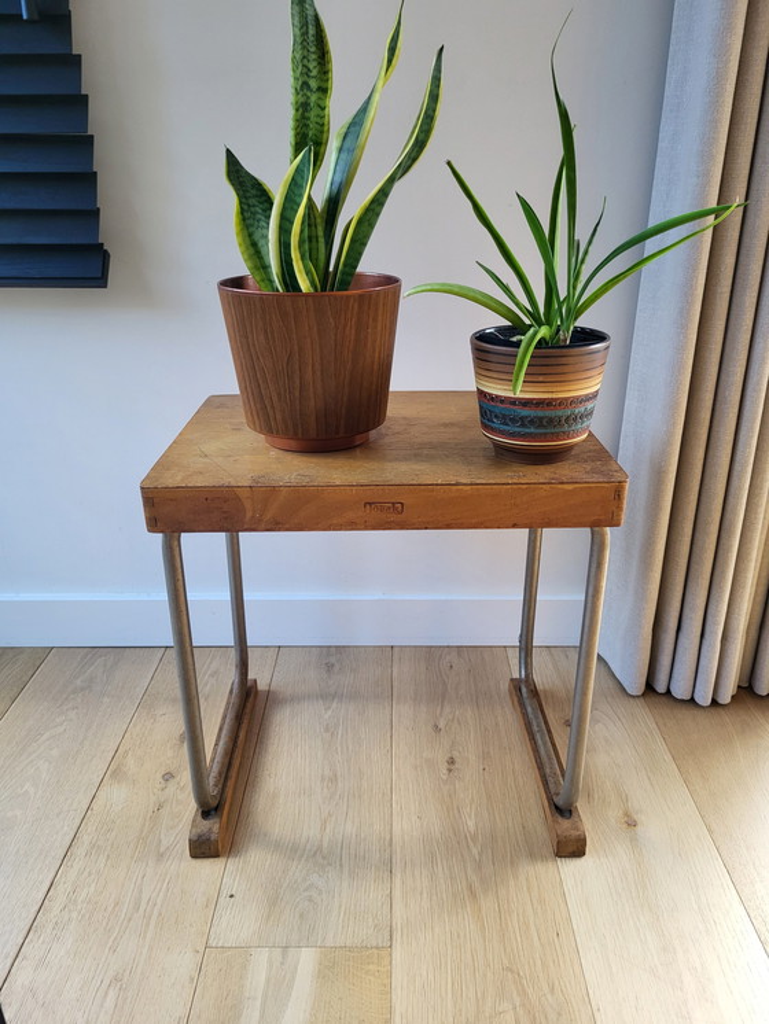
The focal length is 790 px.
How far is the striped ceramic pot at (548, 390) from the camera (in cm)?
93.9
